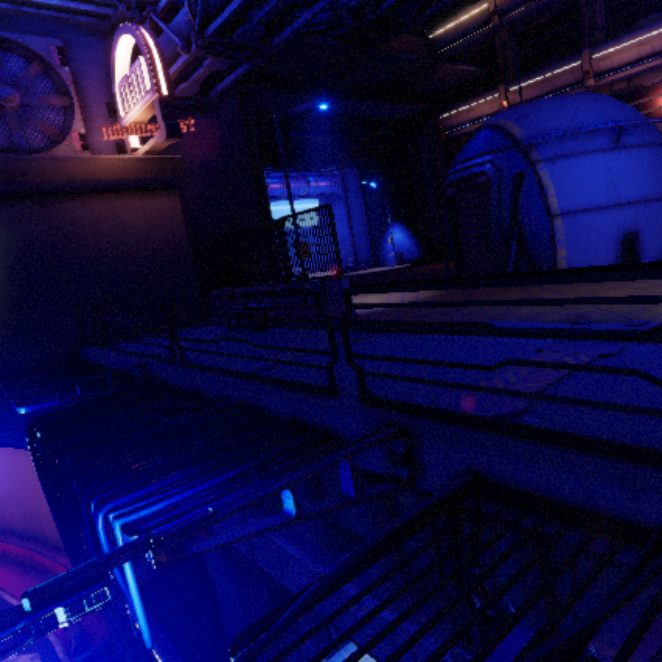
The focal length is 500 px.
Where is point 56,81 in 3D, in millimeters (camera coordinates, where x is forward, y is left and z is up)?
(18452, 9286, 8617)

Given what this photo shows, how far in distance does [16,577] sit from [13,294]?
2167 centimetres

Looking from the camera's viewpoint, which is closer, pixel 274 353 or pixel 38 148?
pixel 274 353

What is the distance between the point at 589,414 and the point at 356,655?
114 inches

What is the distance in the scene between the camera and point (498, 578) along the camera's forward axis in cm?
449

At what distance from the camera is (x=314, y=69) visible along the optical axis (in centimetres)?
2330

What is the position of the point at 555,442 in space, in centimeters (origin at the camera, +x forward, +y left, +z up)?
(346, -165, -81)

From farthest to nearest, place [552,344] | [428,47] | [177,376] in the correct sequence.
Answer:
1. [428,47]
2. [177,376]
3. [552,344]

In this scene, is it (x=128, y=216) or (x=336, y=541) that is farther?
(x=128, y=216)

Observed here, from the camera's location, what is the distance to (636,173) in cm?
1224

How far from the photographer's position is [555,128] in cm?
1284

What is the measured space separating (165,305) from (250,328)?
518 centimetres

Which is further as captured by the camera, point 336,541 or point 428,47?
point 428,47

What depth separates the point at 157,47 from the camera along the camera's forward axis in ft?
52.1

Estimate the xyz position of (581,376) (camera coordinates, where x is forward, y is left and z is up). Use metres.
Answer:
(5.20, -2.79, -0.51)

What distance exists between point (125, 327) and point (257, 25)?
10305 mm

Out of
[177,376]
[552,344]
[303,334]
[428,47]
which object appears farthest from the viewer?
[428,47]

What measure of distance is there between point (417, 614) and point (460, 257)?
14.0 m

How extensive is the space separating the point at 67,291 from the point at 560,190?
14900 mm

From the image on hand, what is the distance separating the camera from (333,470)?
663 cm

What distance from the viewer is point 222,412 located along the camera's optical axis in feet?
25.1

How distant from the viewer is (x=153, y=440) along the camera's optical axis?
6544mm

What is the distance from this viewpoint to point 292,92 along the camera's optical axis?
24.4 meters
